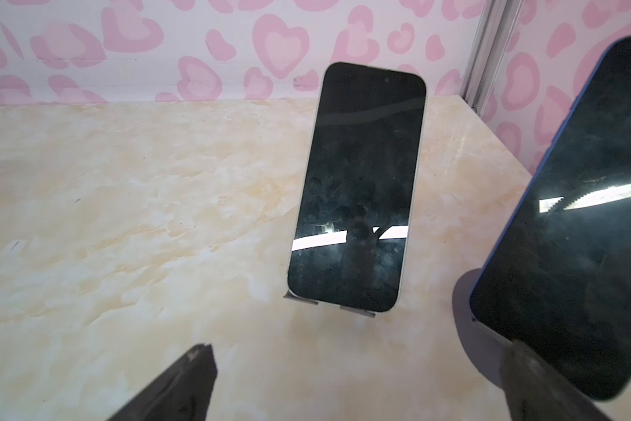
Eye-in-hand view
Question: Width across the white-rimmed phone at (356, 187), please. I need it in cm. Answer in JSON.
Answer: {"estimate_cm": 6.9}

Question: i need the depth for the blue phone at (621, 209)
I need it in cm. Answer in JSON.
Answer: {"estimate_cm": 13.0}

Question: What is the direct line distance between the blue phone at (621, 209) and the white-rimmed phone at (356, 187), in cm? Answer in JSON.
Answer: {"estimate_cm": 13.1}

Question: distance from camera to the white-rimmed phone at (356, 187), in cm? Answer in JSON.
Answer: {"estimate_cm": 18.8}

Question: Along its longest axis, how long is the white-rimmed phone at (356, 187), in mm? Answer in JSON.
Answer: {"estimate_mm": 145}

